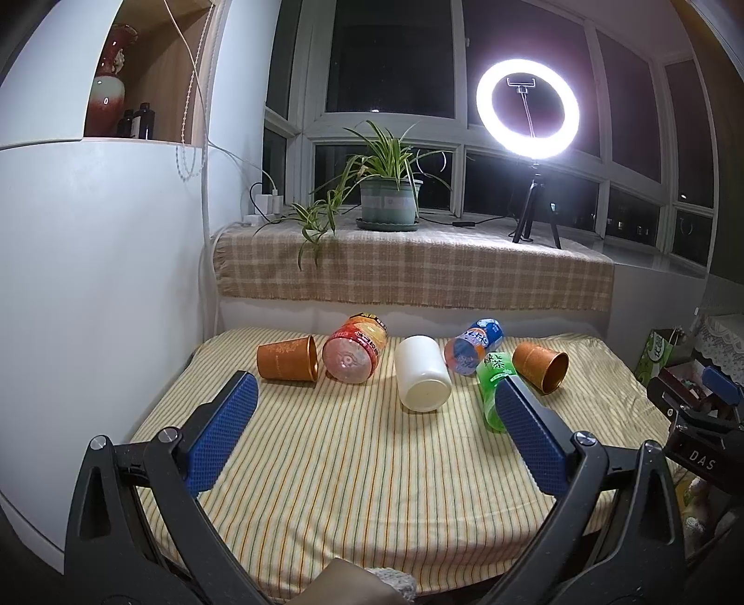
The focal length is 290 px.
Switching this landscape shot to portrait by rotating it 90 degrees to the right, is the white cup at (424, 385) above or below the orange cup at (543, 366)?
above

Which way, leftward or rightward in the camera's view, must the orange cup at (543, 366) be slid to knock into the white cup at (424, 385)?
leftward

